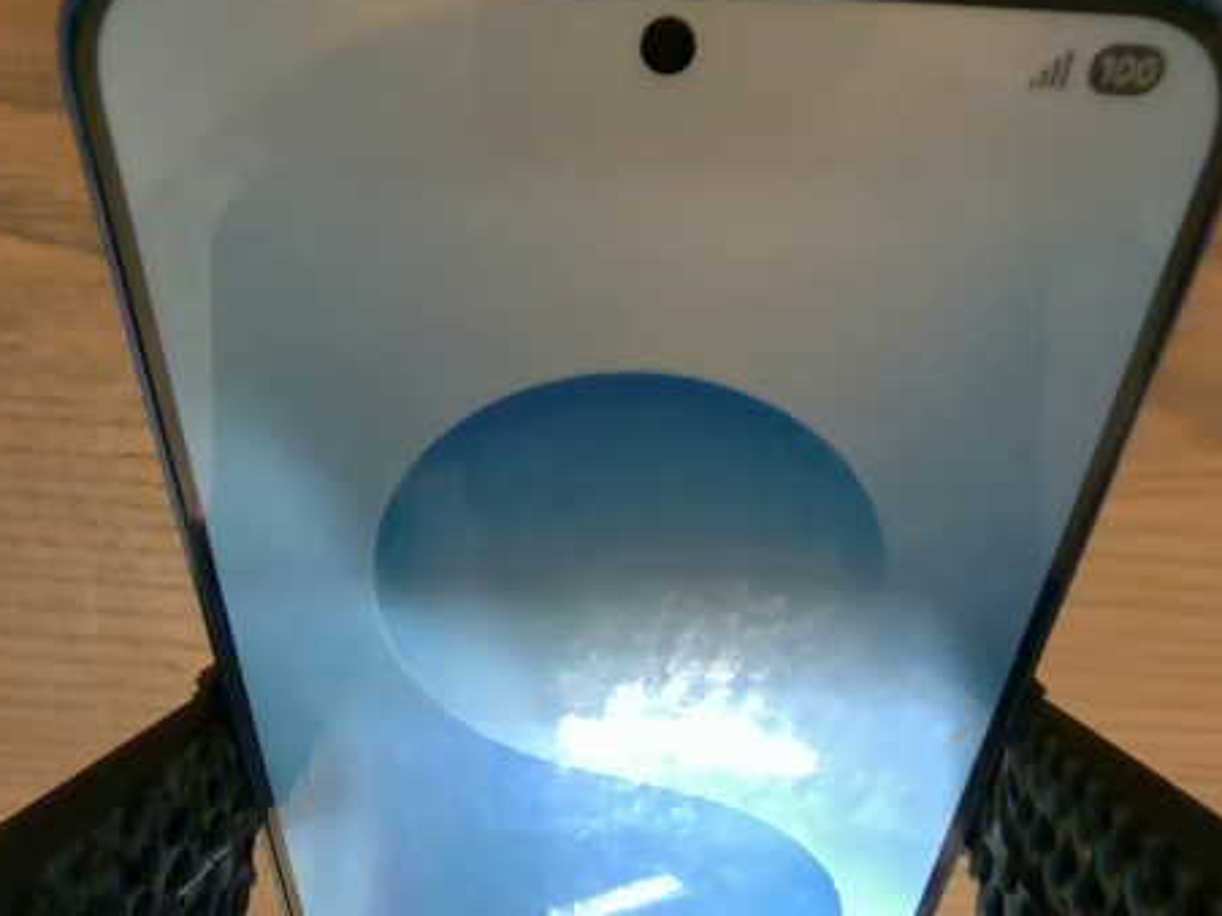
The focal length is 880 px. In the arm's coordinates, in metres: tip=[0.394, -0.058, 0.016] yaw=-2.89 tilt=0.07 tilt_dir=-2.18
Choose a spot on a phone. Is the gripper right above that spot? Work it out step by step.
Phone: at (657, 253)
Spot straight below the gripper: (615, 740)
Offset right in the picture ≈ 0.002 m
Offset up in the picture ≈ 0.055 m
Picture right, in the arm's axes = (cos(yaw), sin(yaw)) = (cos(-2.89), sin(-2.89)) = (-0.969, -0.249)
Picture up, in the arm's axes = (-sin(yaw), cos(yaw)) = (0.249, -0.969)
Move = offset right × picture right + offset up × picture up = 0.002 × (-0.969, -0.249) + 0.055 × (0.249, -0.969) = (0.012, -0.054) m
Target = tip + move = (0.394, -0.058) + (0.012, -0.054) = (0.406, -0.112) m
Distance to move = √(0.012² + (-0.054)²) = 0.055 m
Lined up (within 0.02 m)? 0.055 ≥ 0.02, so no
